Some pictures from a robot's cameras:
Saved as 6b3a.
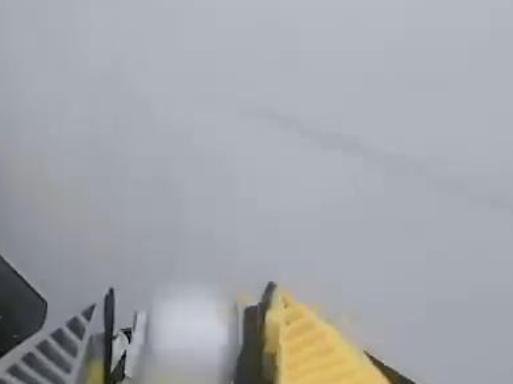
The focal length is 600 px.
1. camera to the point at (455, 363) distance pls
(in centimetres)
71.9 centimetres.
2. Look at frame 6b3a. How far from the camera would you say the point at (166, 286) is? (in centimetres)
109.0 centimetres.
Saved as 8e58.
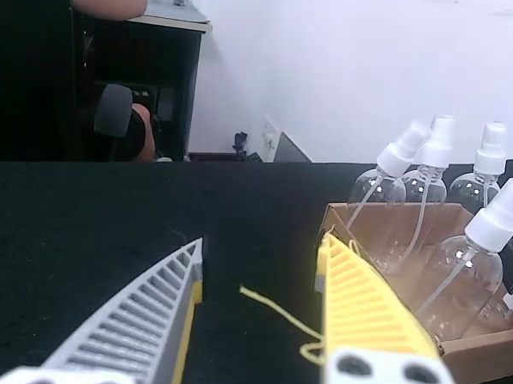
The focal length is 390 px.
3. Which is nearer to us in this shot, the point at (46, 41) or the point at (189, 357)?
The point at (189, 357).
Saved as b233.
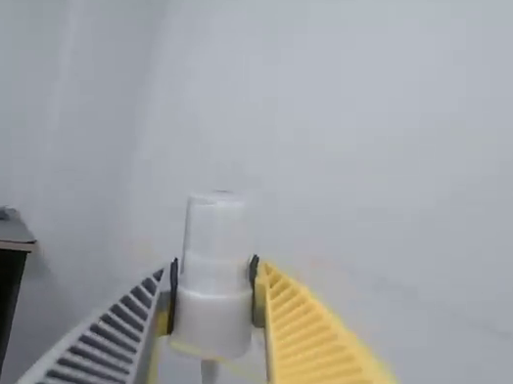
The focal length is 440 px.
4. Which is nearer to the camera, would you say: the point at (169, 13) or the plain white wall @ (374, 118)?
The plain white wall @ (374, 118).
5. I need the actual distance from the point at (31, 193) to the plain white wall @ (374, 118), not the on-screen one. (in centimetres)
173.4 centimetres.
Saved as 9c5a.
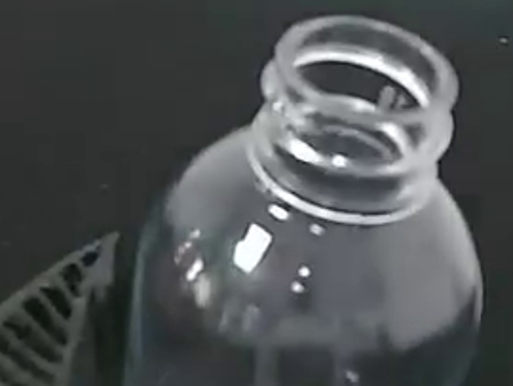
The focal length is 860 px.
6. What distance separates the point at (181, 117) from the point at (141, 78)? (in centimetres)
2.0 centimetres.
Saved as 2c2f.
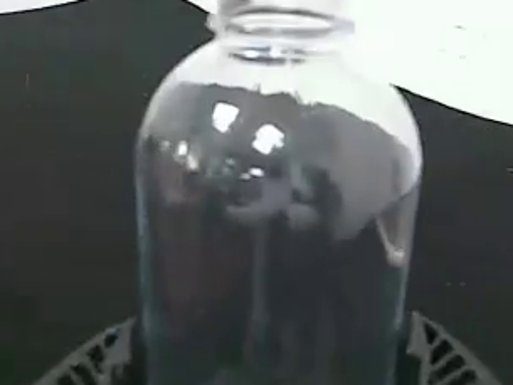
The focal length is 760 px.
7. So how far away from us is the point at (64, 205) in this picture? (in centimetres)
23.8 centimetres.
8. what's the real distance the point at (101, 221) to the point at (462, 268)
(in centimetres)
11.2 centimetres.
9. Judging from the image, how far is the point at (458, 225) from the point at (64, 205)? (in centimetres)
13.0 centimetres.
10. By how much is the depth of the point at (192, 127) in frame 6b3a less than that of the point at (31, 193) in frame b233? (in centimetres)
99.1 centimetres.
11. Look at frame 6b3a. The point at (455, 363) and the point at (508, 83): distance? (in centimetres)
31.9 centimetres.
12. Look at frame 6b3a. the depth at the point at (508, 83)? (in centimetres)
69.7 centimetres.
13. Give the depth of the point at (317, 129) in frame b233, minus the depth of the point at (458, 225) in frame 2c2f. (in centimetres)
72.7 centimetres.
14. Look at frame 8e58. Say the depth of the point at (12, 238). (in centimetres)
32.9 centimetres.
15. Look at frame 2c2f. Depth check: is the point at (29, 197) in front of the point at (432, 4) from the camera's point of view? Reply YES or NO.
YES.
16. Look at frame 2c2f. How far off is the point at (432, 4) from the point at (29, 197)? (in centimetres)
26.5 centimetres.
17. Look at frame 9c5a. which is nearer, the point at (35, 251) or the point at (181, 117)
The point at (35, 251).
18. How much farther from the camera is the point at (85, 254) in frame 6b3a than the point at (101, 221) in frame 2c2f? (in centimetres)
106.6 centimetres.
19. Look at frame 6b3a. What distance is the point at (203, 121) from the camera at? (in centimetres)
103.2 centimetres.
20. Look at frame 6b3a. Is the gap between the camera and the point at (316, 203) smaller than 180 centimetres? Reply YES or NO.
YES.
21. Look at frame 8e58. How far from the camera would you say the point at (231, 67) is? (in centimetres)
203.3 centimetres.
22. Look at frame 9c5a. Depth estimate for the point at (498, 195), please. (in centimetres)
24.7 centimetres.
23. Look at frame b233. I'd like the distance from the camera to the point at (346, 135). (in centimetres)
92.9 centimetres.
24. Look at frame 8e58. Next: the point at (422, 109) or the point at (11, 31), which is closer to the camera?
The point at (11, 31).
